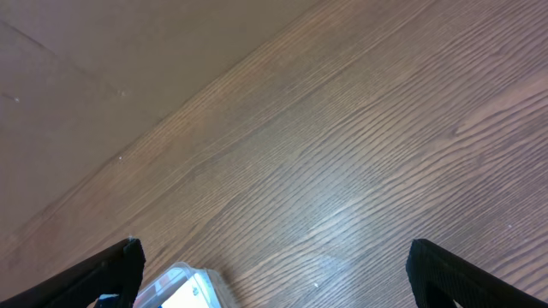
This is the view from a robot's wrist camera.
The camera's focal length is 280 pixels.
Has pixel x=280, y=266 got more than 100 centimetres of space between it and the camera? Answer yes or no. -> No.
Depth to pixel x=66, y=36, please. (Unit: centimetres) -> I'd say 38.2 centimetres.
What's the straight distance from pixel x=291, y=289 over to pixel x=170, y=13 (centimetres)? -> My estimate is 46.6 centimetres.
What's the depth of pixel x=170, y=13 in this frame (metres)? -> I'd estimate 0.433 metres.
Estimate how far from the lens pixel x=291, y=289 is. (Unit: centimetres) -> I'd estimate 41.7 centimetres.
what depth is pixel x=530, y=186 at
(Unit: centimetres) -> Pixel x=530, y=186 sits about 36.6 centimetres away.
